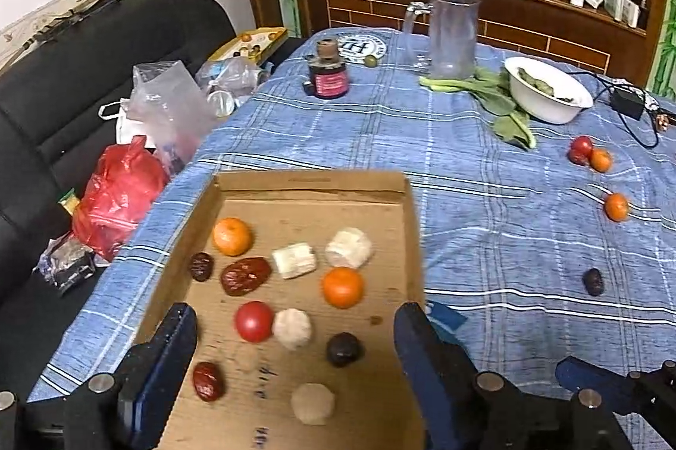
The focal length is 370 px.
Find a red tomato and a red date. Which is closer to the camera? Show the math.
Red tomato: pixel (253, 320), depth ≈ 26.4 cm
Red date: pixel (243, 277), depth ≈ 29.8 cm
Compare the depths: 26.4 < 29.8
Closer: red tomato
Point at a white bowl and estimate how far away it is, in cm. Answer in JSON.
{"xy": [540, 105], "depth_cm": 41.2}
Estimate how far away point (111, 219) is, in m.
0.692
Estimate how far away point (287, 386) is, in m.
0.246
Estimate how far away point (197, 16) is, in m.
1.178
